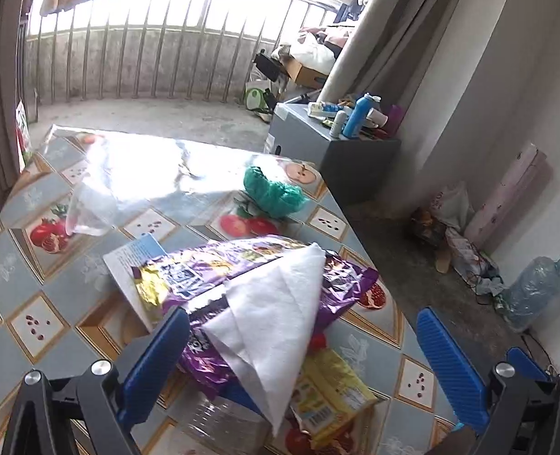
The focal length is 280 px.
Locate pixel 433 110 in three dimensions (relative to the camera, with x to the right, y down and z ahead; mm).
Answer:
(761, -595, 1179)

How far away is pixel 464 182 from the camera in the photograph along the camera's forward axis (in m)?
1.451

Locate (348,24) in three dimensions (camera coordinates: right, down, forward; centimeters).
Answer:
(39.7, -126.5, 138.5)

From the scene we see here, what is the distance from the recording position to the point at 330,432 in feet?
0.720

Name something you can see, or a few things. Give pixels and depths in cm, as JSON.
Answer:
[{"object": "white sheet", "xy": [274, 323], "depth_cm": 21.8}, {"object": "purple bag", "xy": [207, 268], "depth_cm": 27.0}]

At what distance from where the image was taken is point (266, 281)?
24.7 cm

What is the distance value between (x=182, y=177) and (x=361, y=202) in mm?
1204

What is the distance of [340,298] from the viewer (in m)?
0.257

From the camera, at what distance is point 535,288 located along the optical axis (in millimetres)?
962

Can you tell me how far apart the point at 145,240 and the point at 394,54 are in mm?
1458

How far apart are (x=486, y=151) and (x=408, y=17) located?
0.926 m

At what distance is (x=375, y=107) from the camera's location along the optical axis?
125.2 centimetres

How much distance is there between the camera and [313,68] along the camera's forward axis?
1.388 m

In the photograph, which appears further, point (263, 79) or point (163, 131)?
point (263, 79)

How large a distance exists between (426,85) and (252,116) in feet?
4.279

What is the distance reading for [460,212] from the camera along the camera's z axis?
140.6cm

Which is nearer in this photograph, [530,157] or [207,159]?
[207,159]

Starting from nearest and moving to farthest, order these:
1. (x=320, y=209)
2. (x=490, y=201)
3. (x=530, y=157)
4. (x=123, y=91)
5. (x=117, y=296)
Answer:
(x=117, y=296)
(x=320, y=209)
(x=530, y=157)
(x=490, y=201)
(x=123, y=91)
